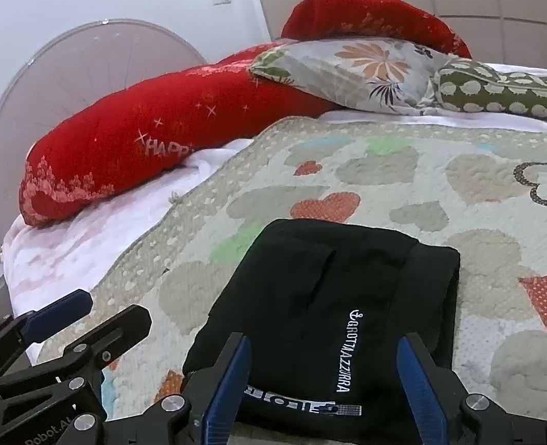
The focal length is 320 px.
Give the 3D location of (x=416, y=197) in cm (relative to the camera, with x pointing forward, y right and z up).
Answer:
(36.2, 17.4, 3.4)

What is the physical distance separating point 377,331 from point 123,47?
176.7cm

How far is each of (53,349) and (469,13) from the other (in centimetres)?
231.1

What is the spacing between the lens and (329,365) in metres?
0.190

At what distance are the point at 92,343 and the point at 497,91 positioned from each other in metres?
0.719

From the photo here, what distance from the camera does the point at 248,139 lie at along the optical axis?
2.368 feet

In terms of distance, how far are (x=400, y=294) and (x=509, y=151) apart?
36.3 cm

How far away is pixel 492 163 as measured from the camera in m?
0.369

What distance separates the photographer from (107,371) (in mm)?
280

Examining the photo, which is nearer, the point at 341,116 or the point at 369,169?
the point at 369,169

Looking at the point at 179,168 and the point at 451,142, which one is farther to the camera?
the point at 179,168

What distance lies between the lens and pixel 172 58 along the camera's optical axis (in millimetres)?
1603

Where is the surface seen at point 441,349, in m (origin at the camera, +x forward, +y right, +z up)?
(0.181, 0.113, -0.085)

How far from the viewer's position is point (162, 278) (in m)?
0.394

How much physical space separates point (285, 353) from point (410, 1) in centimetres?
218.5

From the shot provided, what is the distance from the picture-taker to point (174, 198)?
52.9 centimetres

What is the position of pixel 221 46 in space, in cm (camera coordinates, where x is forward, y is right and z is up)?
(188.8, -38.4, 118.3)

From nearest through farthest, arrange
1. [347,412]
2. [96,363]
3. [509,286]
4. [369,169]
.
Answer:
[96,363]
[347,412]
[509,286]
[369,169]

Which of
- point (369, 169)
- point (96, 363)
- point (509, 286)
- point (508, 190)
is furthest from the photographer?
point (369, 169)

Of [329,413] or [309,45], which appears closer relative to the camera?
[329,413]

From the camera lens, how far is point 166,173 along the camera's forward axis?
784 millimetres

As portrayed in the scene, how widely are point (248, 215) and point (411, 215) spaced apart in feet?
0.731

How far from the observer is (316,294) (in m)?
0.236
